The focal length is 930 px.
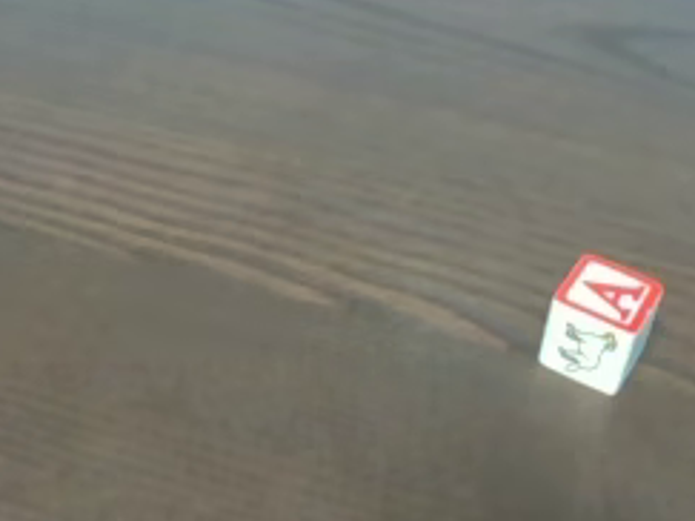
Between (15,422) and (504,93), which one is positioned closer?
(15,422)

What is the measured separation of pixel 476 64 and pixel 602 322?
0.711 ft

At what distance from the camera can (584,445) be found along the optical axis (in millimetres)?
293

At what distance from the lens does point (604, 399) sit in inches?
12.14

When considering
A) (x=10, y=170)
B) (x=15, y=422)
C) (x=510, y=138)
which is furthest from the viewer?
(x=510, y=138)

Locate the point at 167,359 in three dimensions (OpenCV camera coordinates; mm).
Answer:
(-58, 33, 318)

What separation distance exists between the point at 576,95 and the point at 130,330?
0.252 metres

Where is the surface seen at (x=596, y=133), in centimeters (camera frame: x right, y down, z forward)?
(11.9, -6.0, 43.4)

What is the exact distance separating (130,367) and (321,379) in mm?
62

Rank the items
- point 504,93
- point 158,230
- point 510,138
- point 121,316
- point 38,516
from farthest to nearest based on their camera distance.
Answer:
point 504,93
point 510,138
point 158,230
point 121,316
point 38,516

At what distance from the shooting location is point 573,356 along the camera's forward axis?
12.17 inches

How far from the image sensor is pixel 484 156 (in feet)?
1.361

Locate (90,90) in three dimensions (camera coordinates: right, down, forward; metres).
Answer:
(-0.111, -0.074, 0.439)

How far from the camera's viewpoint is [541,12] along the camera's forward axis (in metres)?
0.524

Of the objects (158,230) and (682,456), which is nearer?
(682,456)

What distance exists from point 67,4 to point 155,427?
27.9 centimetres

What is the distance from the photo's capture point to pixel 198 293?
13.44 inches

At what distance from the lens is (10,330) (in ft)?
1.068

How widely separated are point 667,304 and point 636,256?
29mm

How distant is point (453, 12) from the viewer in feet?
1.697

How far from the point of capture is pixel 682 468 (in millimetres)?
287

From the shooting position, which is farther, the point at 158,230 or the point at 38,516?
the point at 158,230

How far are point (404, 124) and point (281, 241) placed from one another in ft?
0.326
